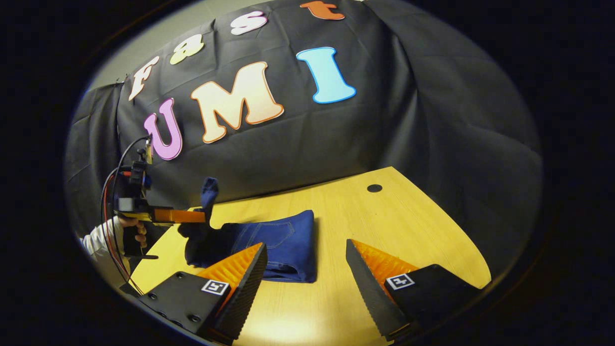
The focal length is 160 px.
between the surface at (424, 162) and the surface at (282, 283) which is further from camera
The surface at (424, 162).
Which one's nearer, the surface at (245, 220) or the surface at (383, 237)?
The surface at (383, 237).
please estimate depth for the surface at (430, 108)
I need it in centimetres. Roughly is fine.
Roughly 50 cm.
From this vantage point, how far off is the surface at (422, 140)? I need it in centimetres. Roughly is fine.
Roughly 60 cm.
